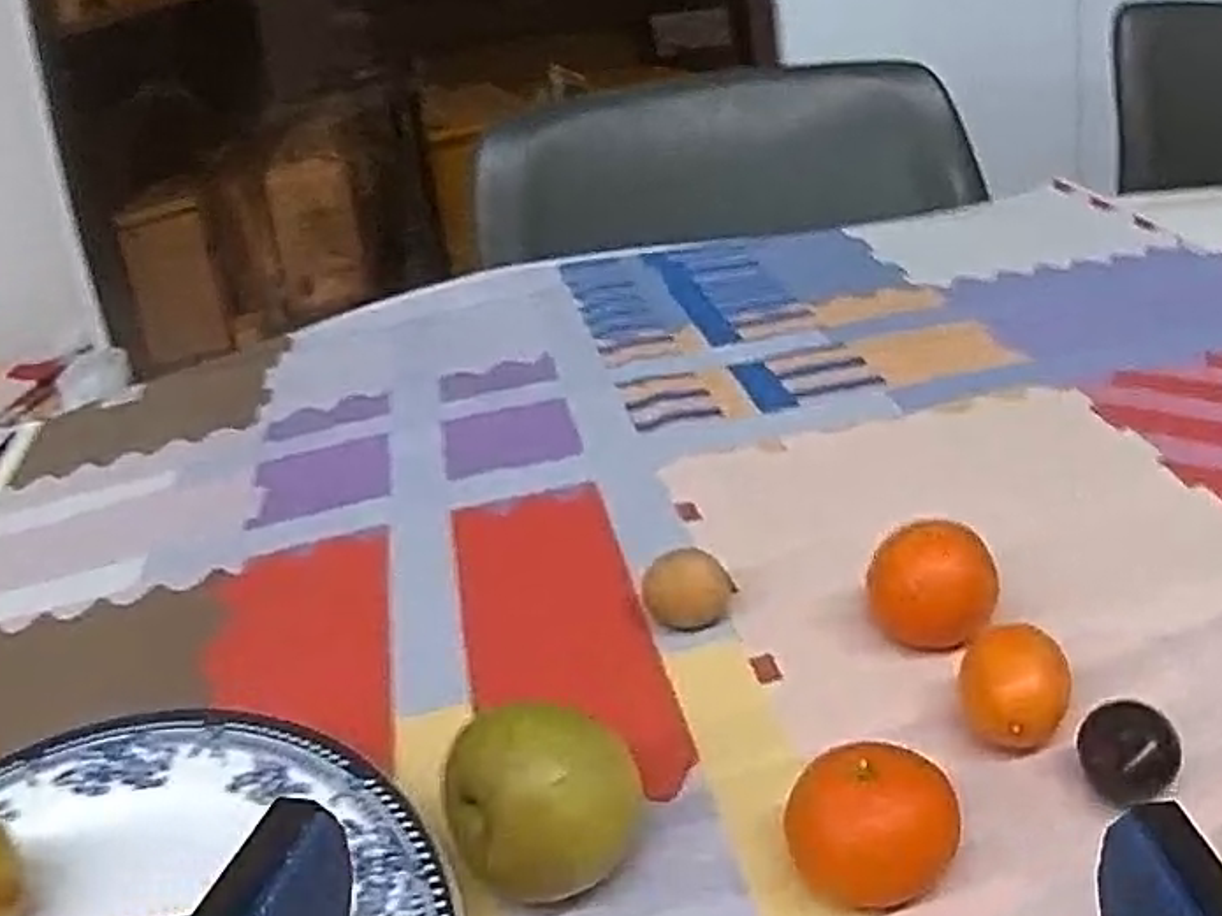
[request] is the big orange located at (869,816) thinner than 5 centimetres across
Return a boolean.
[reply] true
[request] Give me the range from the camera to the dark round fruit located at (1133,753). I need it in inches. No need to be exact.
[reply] 10 inches
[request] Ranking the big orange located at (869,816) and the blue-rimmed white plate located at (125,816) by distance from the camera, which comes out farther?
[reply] the blue-rimmed white plate
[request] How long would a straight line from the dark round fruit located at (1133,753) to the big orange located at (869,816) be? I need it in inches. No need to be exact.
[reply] 3 inches
